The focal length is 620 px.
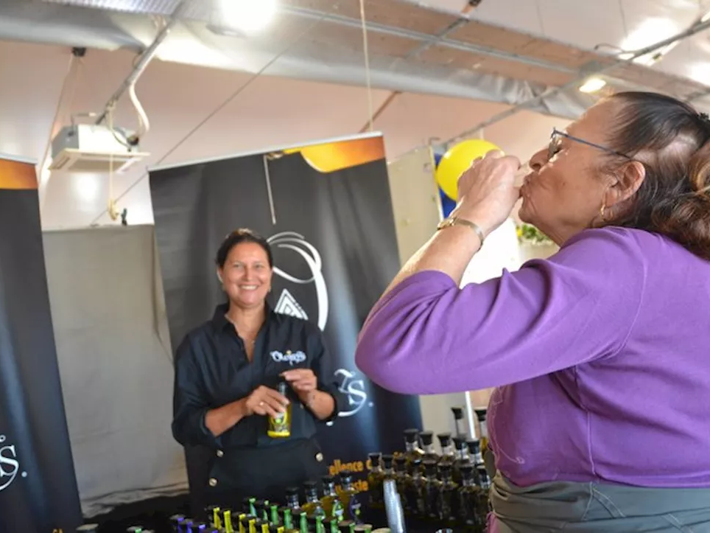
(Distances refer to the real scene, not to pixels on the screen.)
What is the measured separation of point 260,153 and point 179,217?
20.5 inches

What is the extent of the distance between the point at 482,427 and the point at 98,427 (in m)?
2.78

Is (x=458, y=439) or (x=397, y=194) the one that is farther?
(x=397, y=194)

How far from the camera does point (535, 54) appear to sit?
482 centimetres

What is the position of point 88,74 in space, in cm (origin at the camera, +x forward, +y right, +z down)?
(484, -205, -148)

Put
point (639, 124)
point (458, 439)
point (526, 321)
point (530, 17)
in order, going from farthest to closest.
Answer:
point (530, 17), point (458, 439), point (639, 124), point (526, 321)

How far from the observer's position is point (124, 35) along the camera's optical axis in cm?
344

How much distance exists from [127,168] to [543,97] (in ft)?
11.7

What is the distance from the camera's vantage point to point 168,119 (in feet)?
18.1

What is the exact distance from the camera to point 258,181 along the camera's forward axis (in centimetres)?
321

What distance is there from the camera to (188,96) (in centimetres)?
537

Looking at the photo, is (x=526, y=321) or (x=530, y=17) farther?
(x=530, y=17)

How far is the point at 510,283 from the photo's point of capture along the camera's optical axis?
2.47 ft

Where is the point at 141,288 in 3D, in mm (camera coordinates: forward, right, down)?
(4079, -1387, 143)

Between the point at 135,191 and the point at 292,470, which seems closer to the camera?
the point at 292,470

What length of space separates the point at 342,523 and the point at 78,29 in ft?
9.72

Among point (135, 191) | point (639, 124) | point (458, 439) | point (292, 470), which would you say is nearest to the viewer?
point (639, 124)

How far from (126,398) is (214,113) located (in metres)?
2.66

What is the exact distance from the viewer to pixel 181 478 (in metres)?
4.14

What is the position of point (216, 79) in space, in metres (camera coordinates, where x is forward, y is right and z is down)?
(5.27, -1.16, -1.57)

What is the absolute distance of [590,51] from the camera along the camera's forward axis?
15.7 feet

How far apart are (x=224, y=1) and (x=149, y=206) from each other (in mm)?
3346

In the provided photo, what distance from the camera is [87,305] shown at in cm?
392
